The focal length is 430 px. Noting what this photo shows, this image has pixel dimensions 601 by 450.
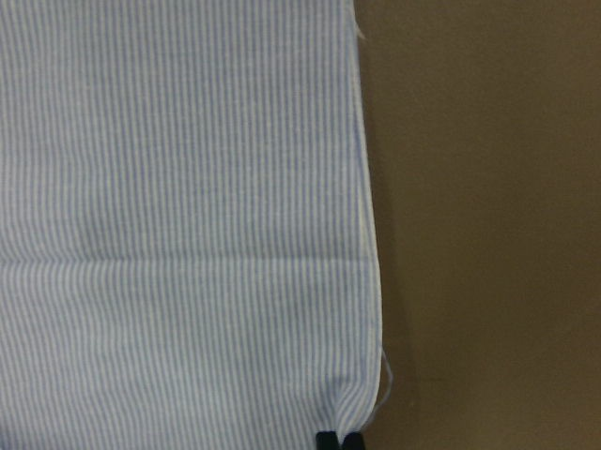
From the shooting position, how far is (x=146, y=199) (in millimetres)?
152

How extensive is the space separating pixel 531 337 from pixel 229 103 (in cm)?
13.4

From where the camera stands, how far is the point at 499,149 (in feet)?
0.483

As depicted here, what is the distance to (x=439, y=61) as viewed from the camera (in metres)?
0.145

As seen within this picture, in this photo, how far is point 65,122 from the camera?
0.496 ft

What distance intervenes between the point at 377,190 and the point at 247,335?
6.9 centimetres

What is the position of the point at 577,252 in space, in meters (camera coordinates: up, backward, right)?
(-0.010, -0.150, 0.096)

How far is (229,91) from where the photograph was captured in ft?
0.484

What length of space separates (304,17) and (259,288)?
93 mm

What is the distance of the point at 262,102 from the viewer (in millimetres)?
148

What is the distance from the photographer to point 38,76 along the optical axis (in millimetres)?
150

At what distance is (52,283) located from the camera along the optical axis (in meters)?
0.156

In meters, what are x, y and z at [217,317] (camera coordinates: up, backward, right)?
(-0.034, -0.156, -0.030)

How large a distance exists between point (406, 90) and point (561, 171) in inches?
2.34

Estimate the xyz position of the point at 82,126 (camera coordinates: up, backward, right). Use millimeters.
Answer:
(34, -151, -76)

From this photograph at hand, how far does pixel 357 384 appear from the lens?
15.4 centimetres

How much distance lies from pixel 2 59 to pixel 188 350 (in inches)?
4.77

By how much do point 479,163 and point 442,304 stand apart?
0.166ft
